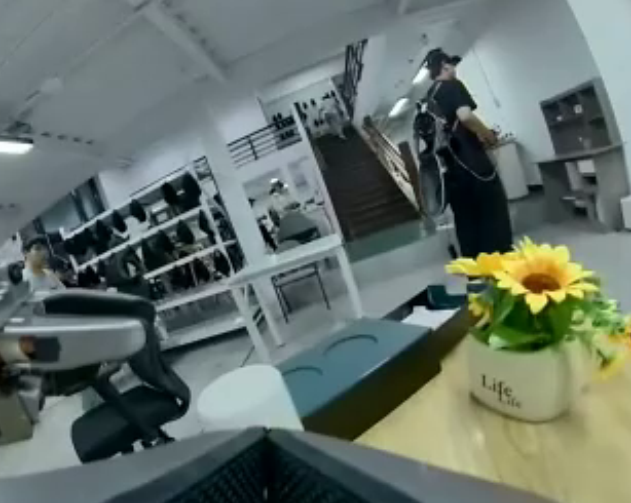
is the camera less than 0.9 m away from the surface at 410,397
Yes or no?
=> Yes.
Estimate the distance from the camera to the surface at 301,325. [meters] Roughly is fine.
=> 2.9
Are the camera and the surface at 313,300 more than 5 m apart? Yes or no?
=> No.
